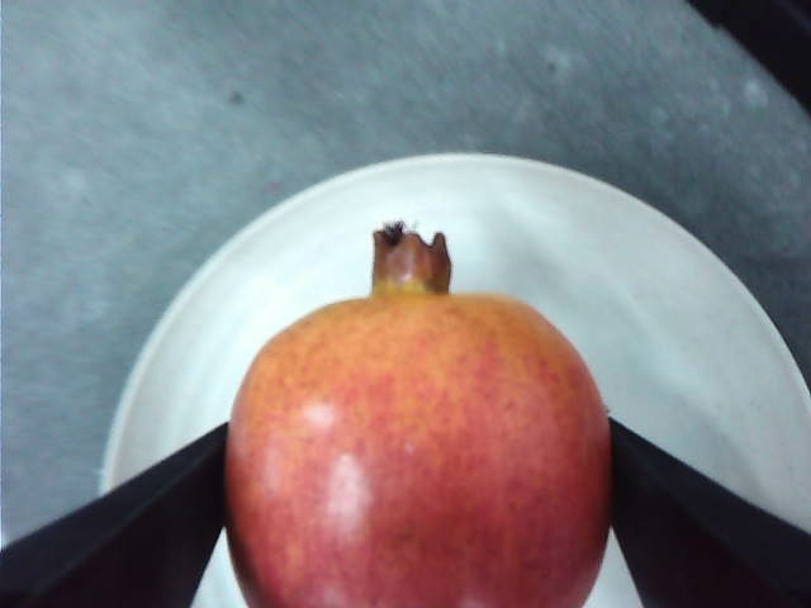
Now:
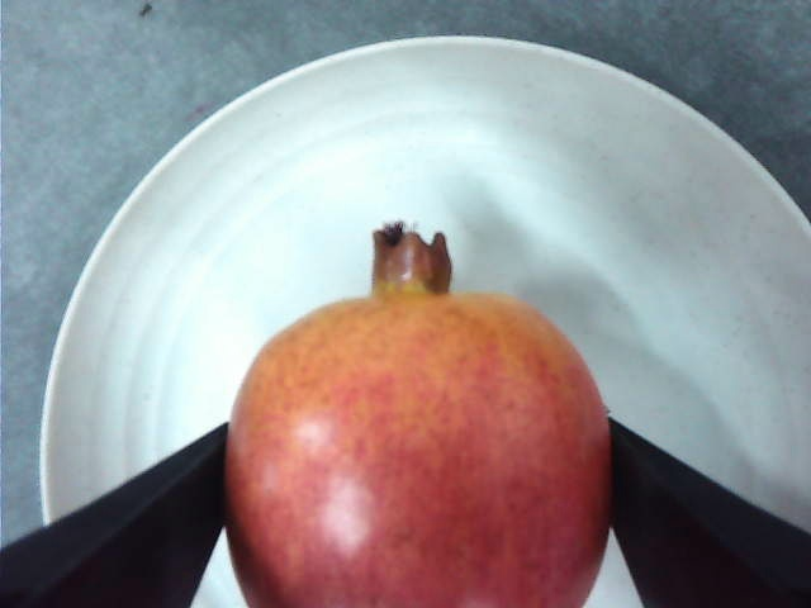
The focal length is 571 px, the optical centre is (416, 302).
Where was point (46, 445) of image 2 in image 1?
[113, 463]
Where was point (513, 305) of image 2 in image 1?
moved
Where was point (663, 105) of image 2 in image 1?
[667, 226]
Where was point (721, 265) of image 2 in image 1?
[708, 359]
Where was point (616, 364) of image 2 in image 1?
hidden
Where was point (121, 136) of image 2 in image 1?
[202, 200]
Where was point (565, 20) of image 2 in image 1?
[589, 146]
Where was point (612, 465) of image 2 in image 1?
on the gripper
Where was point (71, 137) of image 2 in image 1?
[157, 196]
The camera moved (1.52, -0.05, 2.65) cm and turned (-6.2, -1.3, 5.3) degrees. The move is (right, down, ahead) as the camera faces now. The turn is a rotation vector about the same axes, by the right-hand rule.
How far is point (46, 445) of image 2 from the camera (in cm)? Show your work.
Match in image 1: (113, 463)
Lens distortion: small
Without the rotation = (113, 463) rotated by (6.2, 1.3, -5.3) degrees = (150, 422)
Parallax in x = 150 - 46 = 104 px
Pixels from centre = 150 - 416 = -266 px
Depth = (focal length × move right - pixels from centre × move ahead) / parallax = (571 × 1.52 - (-266) × 2.65) / 104 = (867.92 - (-704.9)) / 104 = 1572.82 / 104 = 15.1 cm
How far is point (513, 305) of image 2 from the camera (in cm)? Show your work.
Match in image 1: it moved, so can't triangulate
Depth ≈ 10.8 cm
